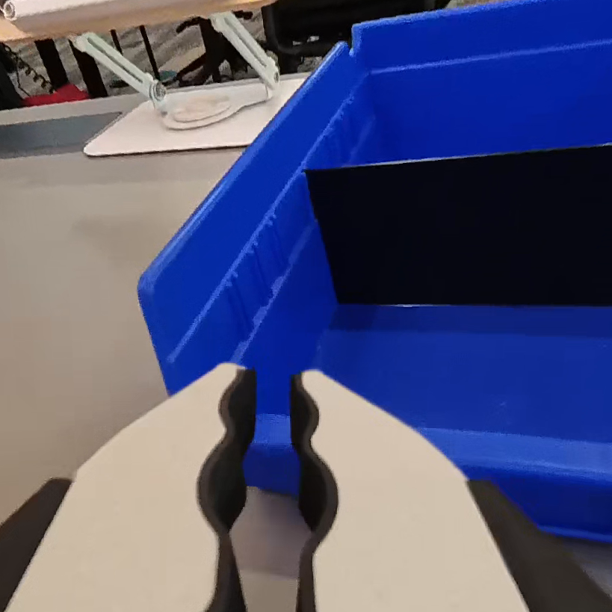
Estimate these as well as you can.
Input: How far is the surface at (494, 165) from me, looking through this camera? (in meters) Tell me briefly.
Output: 0.274 m or so.
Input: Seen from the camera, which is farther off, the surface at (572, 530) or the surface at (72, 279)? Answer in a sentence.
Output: The more distant is the surface at (72, 279).
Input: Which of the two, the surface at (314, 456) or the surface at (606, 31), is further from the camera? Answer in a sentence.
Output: The surface at (606, 31) is the farther one.
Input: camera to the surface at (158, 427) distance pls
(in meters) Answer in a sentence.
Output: It's about 0.101 m away.
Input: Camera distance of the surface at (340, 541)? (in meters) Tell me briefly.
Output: About 0.078 m.
